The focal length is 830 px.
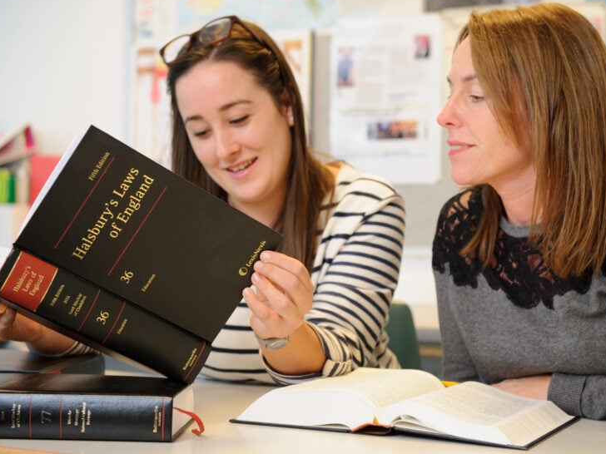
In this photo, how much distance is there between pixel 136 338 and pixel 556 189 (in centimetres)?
60

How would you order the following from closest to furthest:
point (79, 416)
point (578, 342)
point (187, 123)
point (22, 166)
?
point (79, 416)
point (578, 342)
point (187, 123)
point (22, 166)

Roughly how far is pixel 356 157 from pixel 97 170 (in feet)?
5.96

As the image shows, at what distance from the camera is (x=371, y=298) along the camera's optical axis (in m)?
1.26

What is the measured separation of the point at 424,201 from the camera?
252cm

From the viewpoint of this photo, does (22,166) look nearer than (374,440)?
No

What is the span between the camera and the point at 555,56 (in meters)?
1.13

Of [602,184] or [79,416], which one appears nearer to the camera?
[79,416]

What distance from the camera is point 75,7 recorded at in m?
3.02

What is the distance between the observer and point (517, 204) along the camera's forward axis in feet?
3.90

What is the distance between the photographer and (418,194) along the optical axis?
2.53m

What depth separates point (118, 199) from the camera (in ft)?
2.79

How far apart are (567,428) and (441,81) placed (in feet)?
5.61

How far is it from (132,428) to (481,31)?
2.35 feet

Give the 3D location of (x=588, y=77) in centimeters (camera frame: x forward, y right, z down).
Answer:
(113, 39, -21)

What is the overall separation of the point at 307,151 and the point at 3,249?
25.9 inches

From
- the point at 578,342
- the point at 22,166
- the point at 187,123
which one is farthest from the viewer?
the point at 22,166

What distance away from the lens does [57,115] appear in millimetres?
3027

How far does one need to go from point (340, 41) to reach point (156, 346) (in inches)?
74.3

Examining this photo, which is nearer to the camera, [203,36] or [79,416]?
[79,416]

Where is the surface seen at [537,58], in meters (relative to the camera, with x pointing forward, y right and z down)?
(1.13, 0.32, -0.23)

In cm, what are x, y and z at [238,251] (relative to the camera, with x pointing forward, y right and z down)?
(88, -7, 3)

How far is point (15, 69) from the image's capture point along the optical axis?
3106 mm
